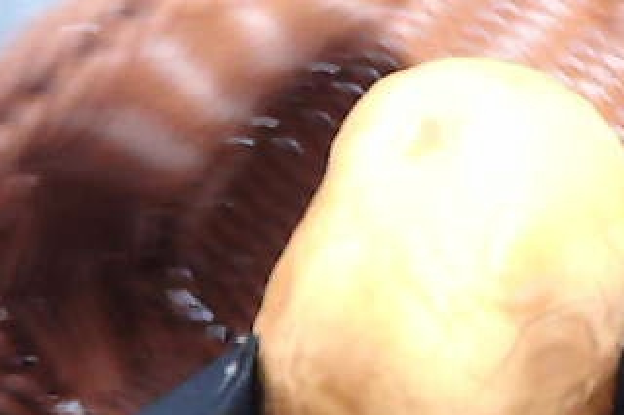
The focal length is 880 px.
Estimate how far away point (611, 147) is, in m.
0.124
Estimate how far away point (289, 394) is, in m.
0.116
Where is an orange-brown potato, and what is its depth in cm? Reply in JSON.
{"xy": [451, 306], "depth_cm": 10.7}
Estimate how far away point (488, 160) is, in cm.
11.2
